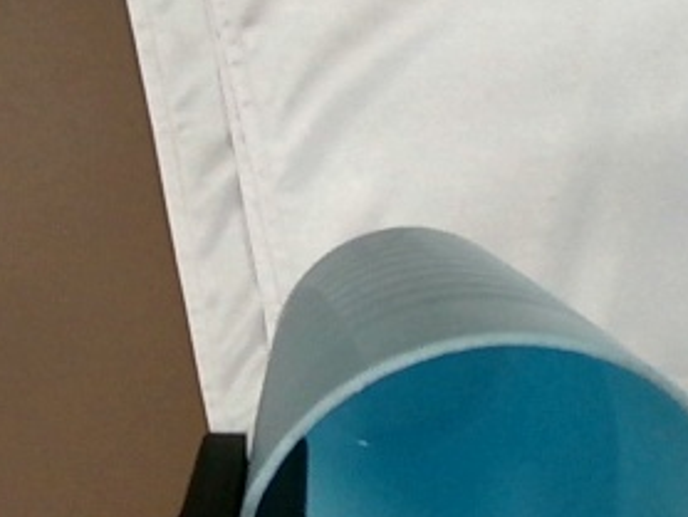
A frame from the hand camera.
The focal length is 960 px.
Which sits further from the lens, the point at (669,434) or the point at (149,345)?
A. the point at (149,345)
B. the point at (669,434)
A
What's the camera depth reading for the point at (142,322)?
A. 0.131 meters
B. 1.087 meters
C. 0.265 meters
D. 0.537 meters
D
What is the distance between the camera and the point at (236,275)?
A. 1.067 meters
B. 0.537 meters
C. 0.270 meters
B
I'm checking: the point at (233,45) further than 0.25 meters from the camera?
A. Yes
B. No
A
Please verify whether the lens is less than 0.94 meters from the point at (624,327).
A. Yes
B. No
A
